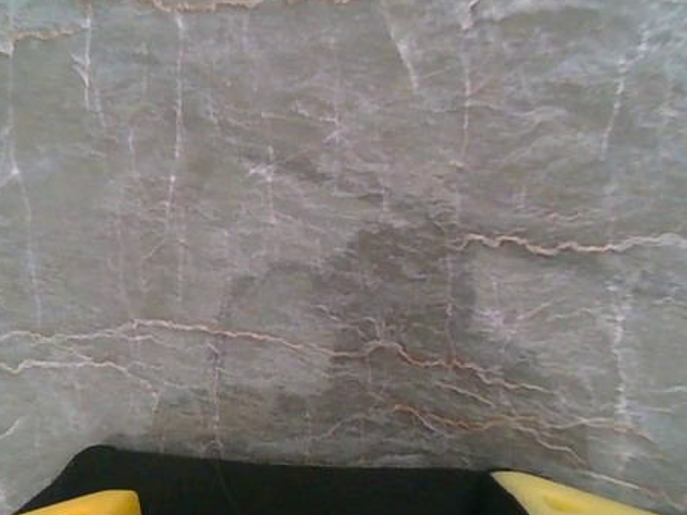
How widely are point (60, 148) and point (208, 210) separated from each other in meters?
0.03

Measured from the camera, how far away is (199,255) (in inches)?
4.17

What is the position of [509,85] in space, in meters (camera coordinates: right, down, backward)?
(0.028, -0.029, -0.103)

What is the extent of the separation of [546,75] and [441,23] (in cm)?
2.0

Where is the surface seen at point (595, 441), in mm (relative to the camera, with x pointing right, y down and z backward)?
(41, 30, -99)

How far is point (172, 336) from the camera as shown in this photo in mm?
106

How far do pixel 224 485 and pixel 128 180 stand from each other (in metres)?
0.06

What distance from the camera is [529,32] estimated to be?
0.10 metres

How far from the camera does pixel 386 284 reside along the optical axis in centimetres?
10.3

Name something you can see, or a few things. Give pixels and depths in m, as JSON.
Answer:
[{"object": "table", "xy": [402, 300], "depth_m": 0.103}]

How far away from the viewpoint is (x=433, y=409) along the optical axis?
102mm

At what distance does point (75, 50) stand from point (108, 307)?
0.159 feet

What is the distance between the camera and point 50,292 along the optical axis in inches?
4.24

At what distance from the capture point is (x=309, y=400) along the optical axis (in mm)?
103

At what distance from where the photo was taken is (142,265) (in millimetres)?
107
